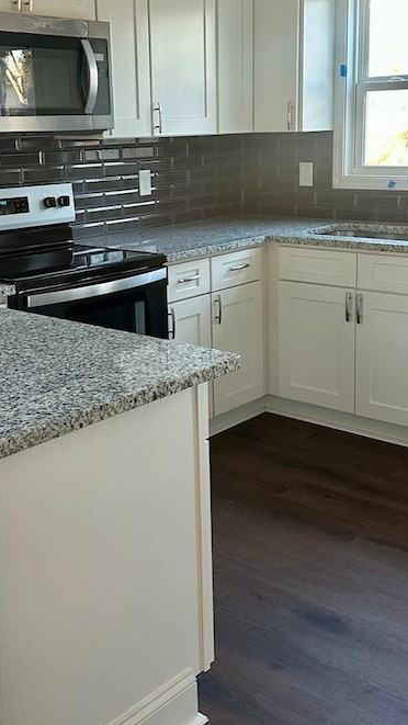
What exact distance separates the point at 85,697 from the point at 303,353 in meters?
2.35

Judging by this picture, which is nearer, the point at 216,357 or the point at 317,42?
the point at 216,357

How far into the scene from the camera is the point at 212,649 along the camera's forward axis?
2.12m

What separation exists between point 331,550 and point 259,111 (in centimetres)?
223

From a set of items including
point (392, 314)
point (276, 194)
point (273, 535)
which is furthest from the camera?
point (276, 194)

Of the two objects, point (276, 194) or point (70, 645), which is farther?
point (276, 194)

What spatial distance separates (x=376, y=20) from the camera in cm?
403

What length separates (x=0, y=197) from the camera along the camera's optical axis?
3.26 metres

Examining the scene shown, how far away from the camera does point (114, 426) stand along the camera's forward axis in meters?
1.74

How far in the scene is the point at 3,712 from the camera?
162 centimetres

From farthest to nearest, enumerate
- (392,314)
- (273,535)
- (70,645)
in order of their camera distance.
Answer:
(392,314), (273,535), (70,645)

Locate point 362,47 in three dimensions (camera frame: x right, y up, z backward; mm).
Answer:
(788, 1562, -4088)

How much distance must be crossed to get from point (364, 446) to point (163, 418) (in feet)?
6.78

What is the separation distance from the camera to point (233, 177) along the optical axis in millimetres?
4568

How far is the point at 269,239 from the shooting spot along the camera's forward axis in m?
3.88

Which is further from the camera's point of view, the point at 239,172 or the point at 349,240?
the point at 239,172

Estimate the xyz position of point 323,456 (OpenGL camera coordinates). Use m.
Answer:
(0.51, -0.40, -3.65)

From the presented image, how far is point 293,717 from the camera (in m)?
2.11

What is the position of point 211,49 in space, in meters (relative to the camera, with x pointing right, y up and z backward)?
(0.03, 1.45, -3.80)

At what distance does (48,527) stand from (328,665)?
101cm

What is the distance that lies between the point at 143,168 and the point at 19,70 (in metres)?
1.16

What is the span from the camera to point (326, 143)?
4277 mm

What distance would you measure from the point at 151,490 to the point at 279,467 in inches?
67.7
